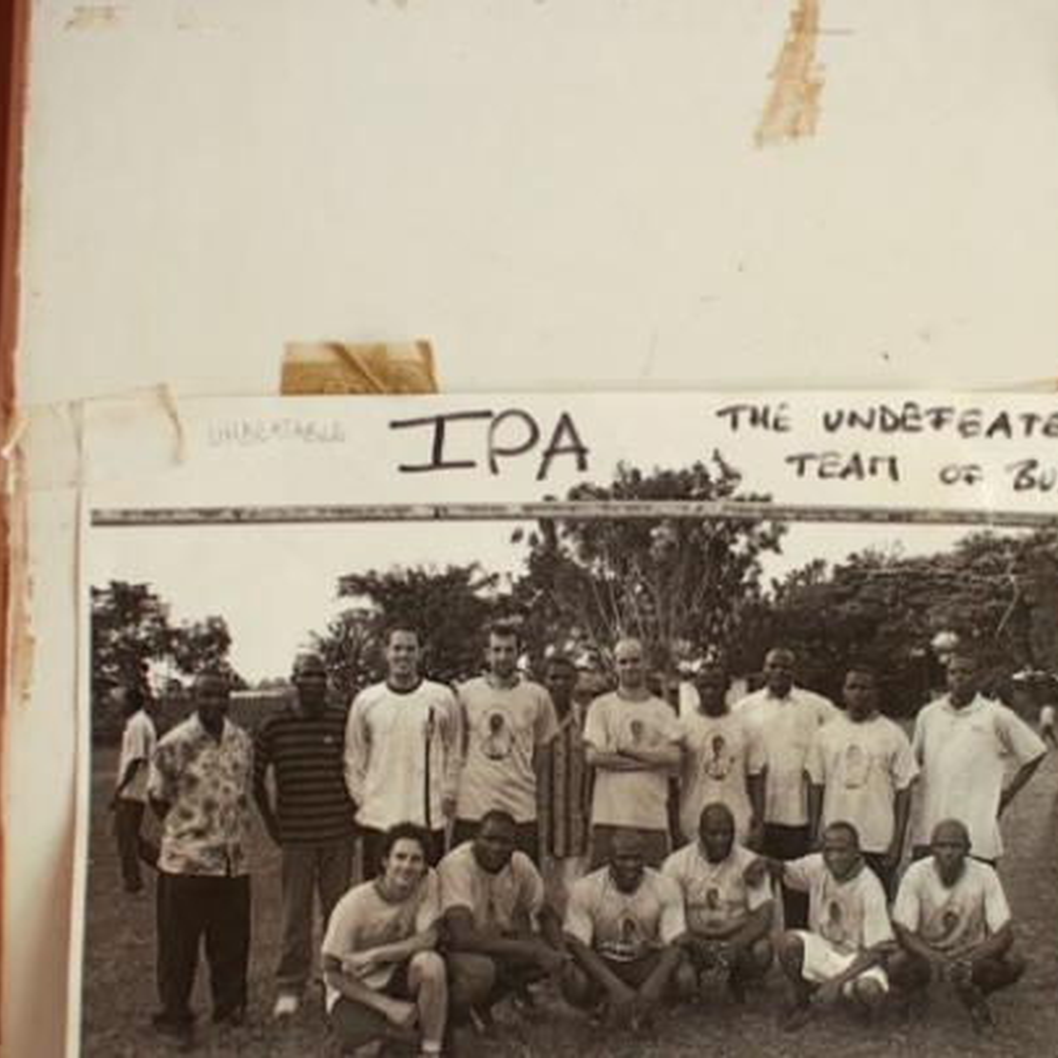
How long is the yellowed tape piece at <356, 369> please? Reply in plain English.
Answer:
A ruler laid along the yellowed tape piece at <356, 369> would read about 4.1 cm.
